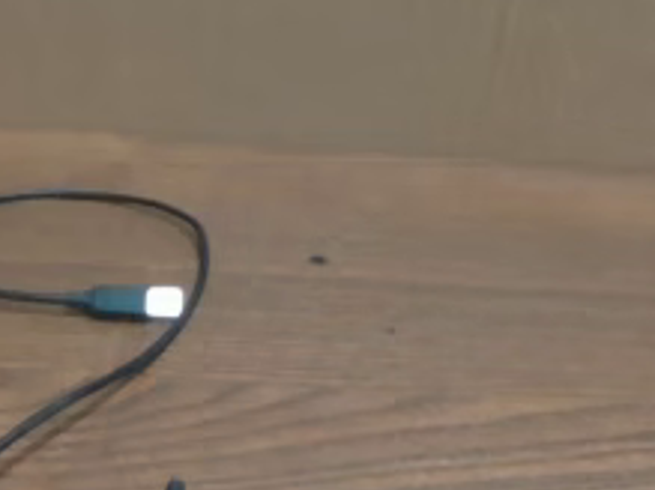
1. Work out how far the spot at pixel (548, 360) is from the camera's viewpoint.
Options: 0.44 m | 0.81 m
0.44 m
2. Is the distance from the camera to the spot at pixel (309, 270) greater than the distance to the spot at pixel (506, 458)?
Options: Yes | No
Yes
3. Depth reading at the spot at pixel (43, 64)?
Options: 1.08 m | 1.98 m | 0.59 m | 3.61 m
0.59 m
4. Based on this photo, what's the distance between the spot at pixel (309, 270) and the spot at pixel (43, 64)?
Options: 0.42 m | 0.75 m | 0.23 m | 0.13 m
0.23 m
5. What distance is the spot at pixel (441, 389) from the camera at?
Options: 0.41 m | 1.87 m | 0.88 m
0.41 m
